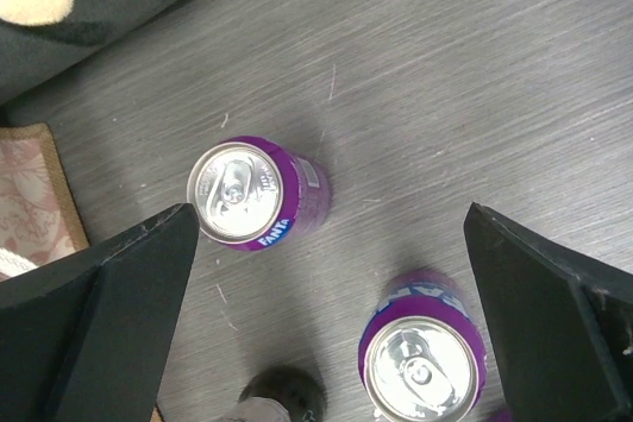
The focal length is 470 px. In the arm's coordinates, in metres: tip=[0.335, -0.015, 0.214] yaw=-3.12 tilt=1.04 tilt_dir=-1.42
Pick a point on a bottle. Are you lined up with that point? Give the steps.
Bottle: at (274, 405)
Going straight down, the gripper lands at: (391, 223)
Error right in the picture ≈ -0.067 m
Error up in the picture ≈ -0.111 m
Picture right, in the arm's axes = (cos(yaw), sin(yaw)) = (cos(-3.12), sin(-3.12)) = (-1.000, -0.022)
Picture up, in the arm's axes = (-sin(yaw), cos(yaw)) = (0.022, -1.000)
Move = error right × picture right + error up × picture up = -0.067 × (-1.000, -0.022) + (-0.111) × (0.022, -1.000) = (0.065, 0.112) m
Goal = tip + move = (0.335, -0.015) + (0.065, 0.112) = (0.400, 0.097) m
Distance to move = √(0.065² + 0.112²) = 0.129 m
Lined up (within 0.02 m)? 0.129 ≥ 0.02, so no
